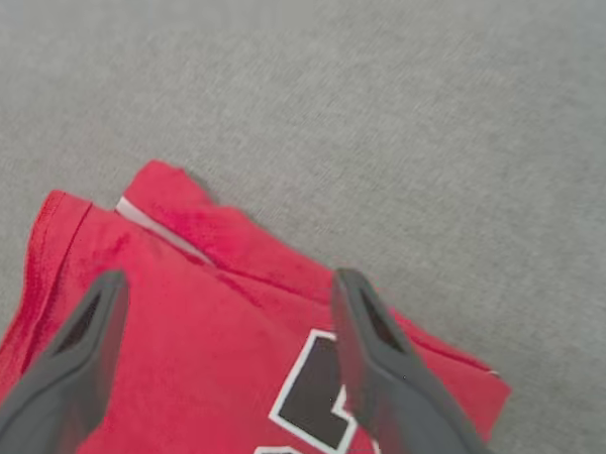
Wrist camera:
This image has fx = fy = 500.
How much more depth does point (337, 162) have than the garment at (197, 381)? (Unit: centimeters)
7.5 cm
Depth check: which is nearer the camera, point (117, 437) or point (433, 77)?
point (117, 437)
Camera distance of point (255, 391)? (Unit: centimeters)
19.6 cm
